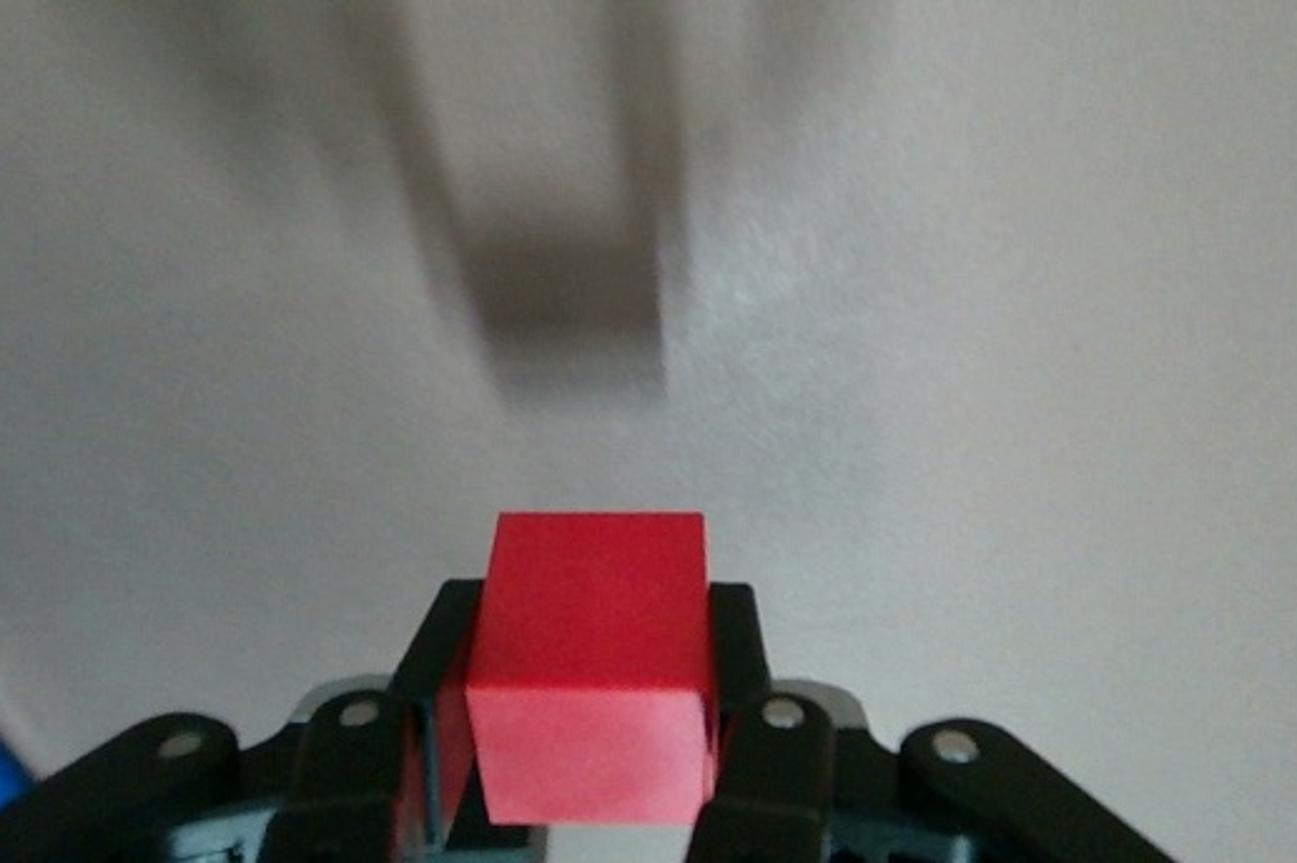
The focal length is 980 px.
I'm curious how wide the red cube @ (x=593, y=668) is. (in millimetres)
33 mm.
